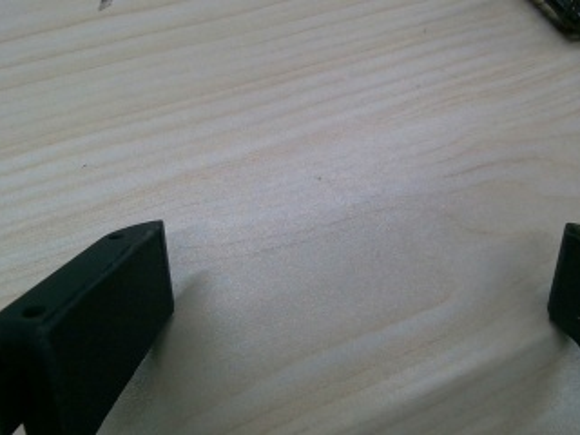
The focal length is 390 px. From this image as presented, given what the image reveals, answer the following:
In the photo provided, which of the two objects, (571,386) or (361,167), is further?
(361,167)

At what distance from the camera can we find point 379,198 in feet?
0.360

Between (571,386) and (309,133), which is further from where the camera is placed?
(309,133)

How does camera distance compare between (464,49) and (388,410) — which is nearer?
(388,410)

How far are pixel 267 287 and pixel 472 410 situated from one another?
0.182ft

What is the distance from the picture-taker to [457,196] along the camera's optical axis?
0.108m

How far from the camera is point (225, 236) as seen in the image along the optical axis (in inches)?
4.29

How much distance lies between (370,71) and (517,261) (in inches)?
3.01

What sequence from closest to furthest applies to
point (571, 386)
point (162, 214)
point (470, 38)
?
point (571, 386) → point (162, 214) → point (470, 38)

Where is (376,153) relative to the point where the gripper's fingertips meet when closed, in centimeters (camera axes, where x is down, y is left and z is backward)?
(-2.7, -0.6, -0.4)

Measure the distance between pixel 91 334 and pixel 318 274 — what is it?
54 mm

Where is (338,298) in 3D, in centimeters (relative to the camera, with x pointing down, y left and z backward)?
(2.0, -1.2, -9.8)

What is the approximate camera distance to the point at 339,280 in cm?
10.1

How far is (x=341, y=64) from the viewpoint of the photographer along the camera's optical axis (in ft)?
0.438

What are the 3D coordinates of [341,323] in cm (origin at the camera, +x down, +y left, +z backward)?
(2.6, -1.3, -9.6)

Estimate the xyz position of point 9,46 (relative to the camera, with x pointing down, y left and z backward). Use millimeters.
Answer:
(-62, 100, -151)

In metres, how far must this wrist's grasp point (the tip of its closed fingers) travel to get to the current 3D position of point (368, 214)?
0.010

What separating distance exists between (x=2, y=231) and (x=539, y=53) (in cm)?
17.7

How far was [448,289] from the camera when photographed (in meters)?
0.097

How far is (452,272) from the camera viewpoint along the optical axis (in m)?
0.098

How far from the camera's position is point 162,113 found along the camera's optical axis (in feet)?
0.428

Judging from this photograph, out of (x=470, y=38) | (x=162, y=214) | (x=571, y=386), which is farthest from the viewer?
(x=470, y=38)

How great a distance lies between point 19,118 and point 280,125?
0.279ft

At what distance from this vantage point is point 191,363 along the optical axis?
9.5 cm

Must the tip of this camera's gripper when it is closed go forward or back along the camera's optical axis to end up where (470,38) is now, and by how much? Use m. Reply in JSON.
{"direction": "forward", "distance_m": 0.022}

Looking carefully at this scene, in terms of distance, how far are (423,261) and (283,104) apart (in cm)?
6.7

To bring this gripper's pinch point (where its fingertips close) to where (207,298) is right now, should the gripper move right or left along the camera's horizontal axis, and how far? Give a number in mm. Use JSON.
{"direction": "left", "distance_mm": 40}
